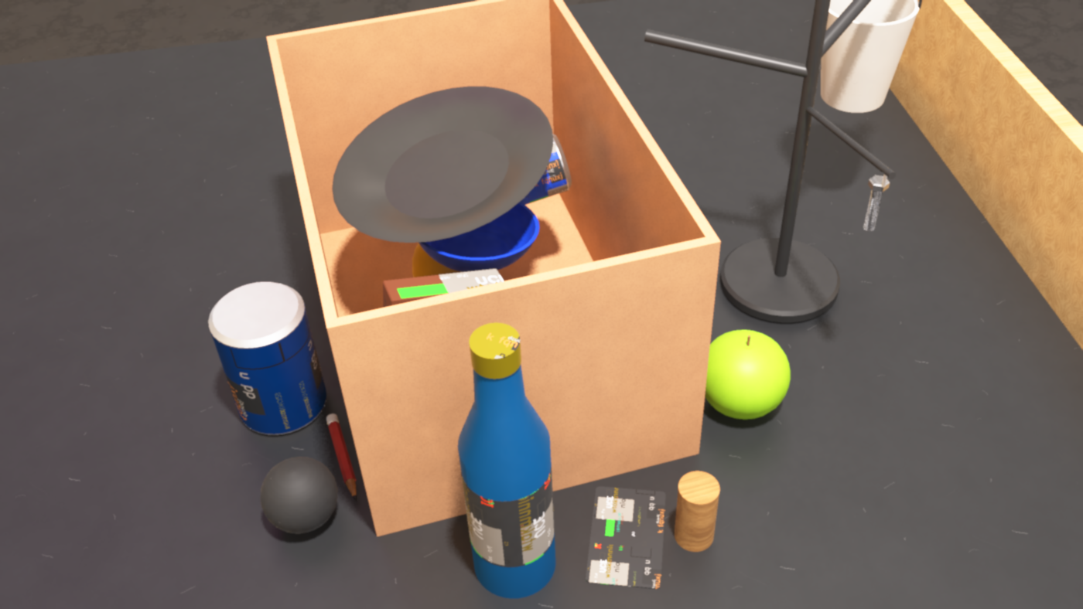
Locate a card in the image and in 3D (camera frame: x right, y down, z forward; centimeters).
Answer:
[626, 538], at (6.4, 17.4, 79.8)

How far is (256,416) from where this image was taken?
0.866 metres

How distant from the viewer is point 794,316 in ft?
3.119

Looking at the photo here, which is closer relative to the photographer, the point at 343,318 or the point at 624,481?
the point at 343,318

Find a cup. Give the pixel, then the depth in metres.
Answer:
[866,54], 0.921 metres

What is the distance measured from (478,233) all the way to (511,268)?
12.3 cm

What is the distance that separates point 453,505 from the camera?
2.653ft

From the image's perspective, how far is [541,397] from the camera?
0.756 m

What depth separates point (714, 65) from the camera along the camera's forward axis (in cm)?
128.5

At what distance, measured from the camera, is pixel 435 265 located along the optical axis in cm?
92.7

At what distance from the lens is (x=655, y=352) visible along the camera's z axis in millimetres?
759

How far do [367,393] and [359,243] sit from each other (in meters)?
0.378

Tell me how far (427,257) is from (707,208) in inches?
12.31

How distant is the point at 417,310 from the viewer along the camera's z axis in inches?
26.33

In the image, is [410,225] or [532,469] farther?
[410,225]

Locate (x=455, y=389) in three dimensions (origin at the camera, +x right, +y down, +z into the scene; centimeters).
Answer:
(-5.8, 5.7, 72.6)

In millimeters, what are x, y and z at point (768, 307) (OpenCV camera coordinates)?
(202, 3, 954)

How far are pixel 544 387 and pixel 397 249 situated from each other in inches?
13.79

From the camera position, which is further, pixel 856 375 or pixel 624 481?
pixel 856 375
